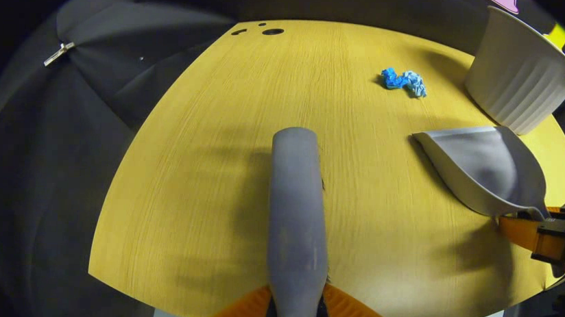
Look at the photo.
Check whether the distance from the camera to the trash at (404, 81) exceeds 20 inches. Yes or no?
Answer:
no
Check whether the distance from the camera to the spot at (432, 55) is below 9.1 inches. Yes or no?
Answer:
no
What's the range from the camera to the spot at (260, 293)?
Answer:
around 4.4 inches
farther from camera: the grey broom at (295, 210) or the spot at (403, 107)?
Answer:
the spot at (403, 107)
